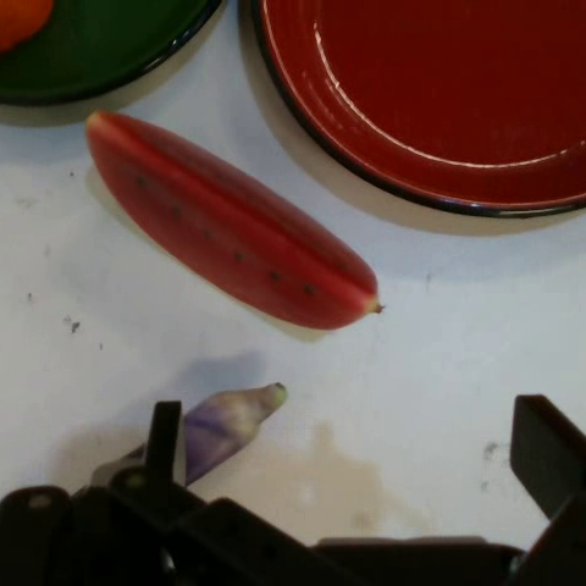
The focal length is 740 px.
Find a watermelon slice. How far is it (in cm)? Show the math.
Position in the image: (232, 226)
Endpoints: (86, 130), (360, 318)
Size in the image = √((360 - 86)² + (318 - 130)²) = 332 px
Actual size ≈ 14.6 cm
Depth = focal length × actual size / size in the image = 740 × 14.6 / 332 = 32.5 cm
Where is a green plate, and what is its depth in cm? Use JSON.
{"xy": [73, 66], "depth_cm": 40.4}
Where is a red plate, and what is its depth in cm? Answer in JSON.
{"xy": [330, 111], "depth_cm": 37.5}
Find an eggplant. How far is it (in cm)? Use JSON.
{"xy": [227, 423], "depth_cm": 35.1}
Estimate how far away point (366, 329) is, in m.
0.379
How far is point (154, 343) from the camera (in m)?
0.390
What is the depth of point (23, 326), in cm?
39.9
